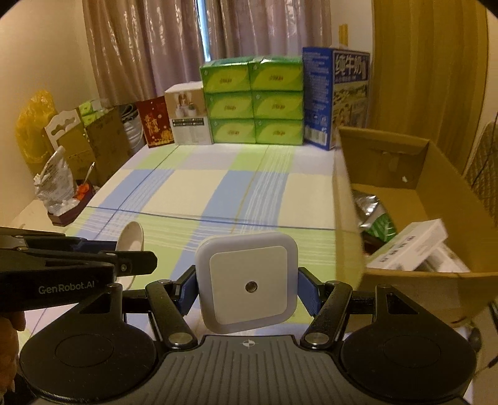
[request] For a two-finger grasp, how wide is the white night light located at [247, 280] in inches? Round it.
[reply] 2
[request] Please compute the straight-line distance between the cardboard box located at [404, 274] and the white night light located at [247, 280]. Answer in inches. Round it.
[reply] 5
